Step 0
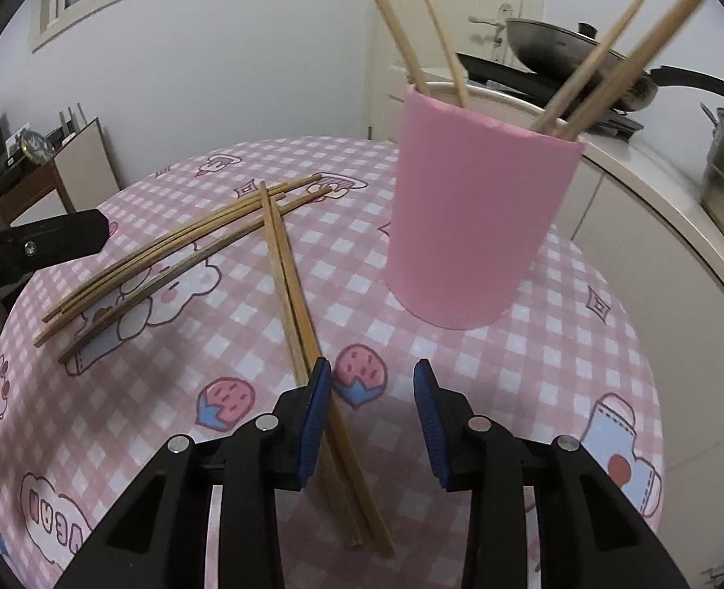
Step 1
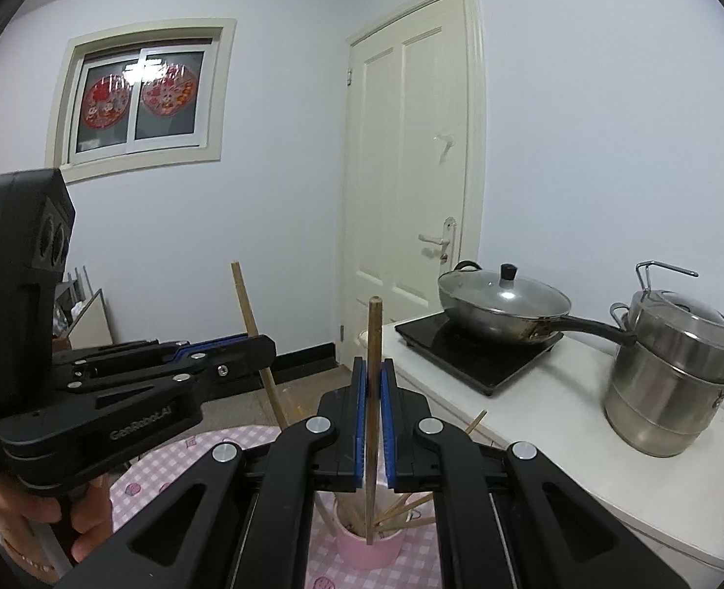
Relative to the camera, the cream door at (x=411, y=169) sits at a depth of 45 inches.
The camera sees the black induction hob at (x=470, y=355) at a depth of 22 inches.
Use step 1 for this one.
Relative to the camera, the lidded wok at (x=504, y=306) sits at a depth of 21 inches.
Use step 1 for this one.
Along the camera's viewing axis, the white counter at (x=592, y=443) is 13 inches out.
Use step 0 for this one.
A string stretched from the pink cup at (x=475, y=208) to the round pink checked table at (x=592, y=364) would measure 5 inches.
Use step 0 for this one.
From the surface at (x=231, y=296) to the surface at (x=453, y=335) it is 5 inches.
